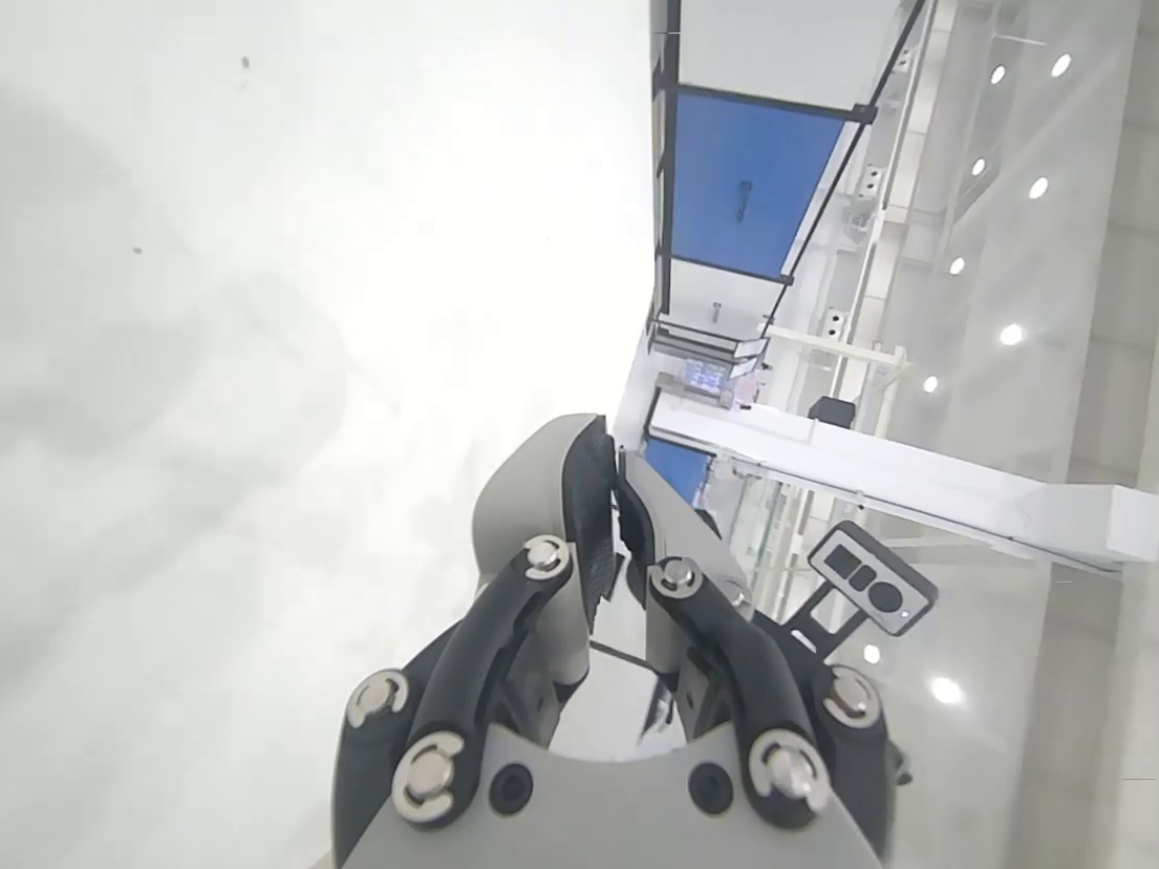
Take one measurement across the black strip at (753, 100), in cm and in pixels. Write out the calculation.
Actual span ≈ 70.8 cm
Edges: (678, 93), (876, 114)
Apparent span = sqrt((876 - 678)^2 + (114 - 93)^2) = 199 px
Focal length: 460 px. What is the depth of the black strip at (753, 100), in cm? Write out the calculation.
Distance = focal length * actual span / apparent span = 460 * 70.8 / 199 = 163.7 cm
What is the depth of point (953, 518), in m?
2.922
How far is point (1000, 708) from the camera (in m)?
2.873
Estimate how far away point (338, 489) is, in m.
0.182
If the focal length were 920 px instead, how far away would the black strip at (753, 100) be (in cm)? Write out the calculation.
Distance = focal length * actual span / apparent span = 920 * 70.8 / 199 = 327.3 cm
